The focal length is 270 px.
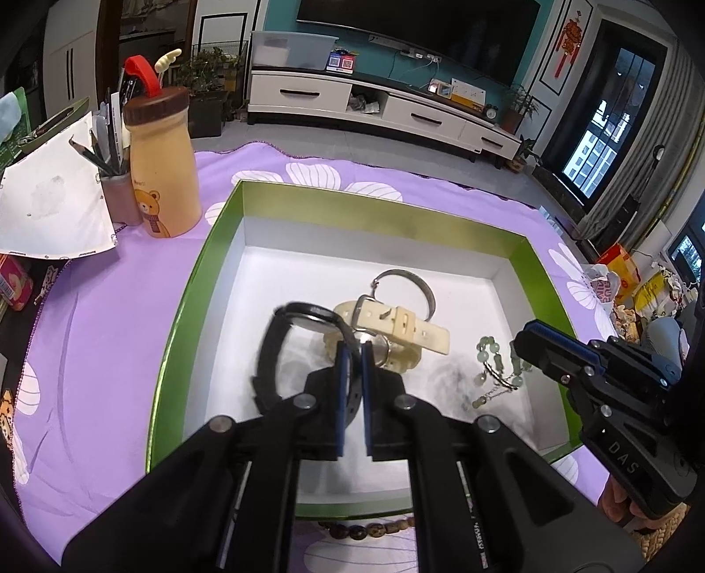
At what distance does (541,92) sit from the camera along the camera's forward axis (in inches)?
59.88

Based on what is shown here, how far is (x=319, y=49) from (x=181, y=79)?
866 millimetres

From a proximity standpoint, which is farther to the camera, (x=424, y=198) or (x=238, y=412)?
(x=424, y=198)

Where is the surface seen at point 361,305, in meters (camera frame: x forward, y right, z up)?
(0.158, 0.005, -0.015)

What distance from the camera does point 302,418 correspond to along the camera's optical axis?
74 millimetres

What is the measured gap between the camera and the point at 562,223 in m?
1.70

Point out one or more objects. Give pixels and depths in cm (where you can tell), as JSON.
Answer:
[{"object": "silver bangle", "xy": [423, 287]}, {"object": "brown bead bracelet", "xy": [369, 530]}, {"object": "tan bear bottle", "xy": [163, 176], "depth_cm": 18.1}, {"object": "purple cloth", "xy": [110, 331]}, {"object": "green box", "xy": [187, 317], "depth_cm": 11.9}, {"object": "pen cup", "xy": [117, 194]}]

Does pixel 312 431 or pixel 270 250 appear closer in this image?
pixel 312 431

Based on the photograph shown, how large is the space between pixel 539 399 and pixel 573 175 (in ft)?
10.22

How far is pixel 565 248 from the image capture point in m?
0.43

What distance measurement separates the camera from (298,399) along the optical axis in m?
0.08

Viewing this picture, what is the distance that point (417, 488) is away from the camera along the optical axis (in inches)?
1.93

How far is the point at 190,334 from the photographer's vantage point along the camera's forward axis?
123 mm

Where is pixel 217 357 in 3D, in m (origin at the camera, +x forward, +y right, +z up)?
(0.168, -0.095, -0.055)

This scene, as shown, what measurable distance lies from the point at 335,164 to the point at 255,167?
118mm

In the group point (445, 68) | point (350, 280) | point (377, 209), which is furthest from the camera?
point (445, 68)

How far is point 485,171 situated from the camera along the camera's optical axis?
1827 millimetres

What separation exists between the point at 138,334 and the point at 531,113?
2.68 m
